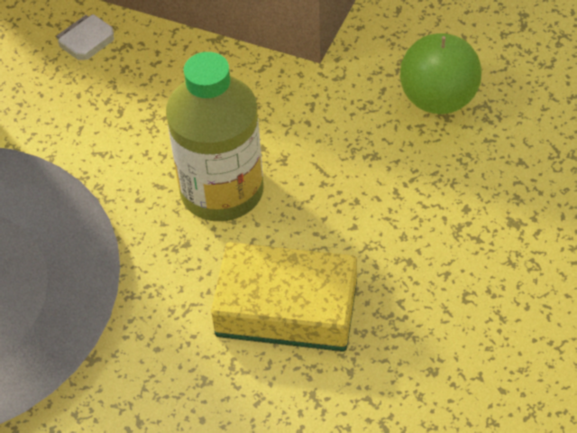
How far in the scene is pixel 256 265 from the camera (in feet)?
2.81

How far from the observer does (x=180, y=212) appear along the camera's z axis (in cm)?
92.7

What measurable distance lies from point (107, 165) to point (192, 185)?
0.09m

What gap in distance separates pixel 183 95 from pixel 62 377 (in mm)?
203

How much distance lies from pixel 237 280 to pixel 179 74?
0.748 ft

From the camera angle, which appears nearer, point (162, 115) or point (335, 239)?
point (335, 239)

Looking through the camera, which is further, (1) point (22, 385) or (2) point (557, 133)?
(2) point (557, 133)

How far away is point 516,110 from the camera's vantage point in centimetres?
97.3

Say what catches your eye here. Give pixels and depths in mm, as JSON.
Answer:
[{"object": "plug", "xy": [86, 37], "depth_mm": 1024}]

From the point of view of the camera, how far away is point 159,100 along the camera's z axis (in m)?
0.99

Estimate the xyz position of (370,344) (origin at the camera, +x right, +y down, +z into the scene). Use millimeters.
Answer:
(56, 86, 854)

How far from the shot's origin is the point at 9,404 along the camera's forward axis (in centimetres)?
82.2

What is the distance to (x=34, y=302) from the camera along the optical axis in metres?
0.88

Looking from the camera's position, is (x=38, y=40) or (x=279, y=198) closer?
(x=279, y=198)

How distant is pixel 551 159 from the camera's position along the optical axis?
94.3 cm

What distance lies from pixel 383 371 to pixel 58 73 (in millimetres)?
371

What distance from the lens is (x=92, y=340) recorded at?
2.779 feet

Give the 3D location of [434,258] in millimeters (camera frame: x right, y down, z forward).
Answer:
(103, 30, 894)
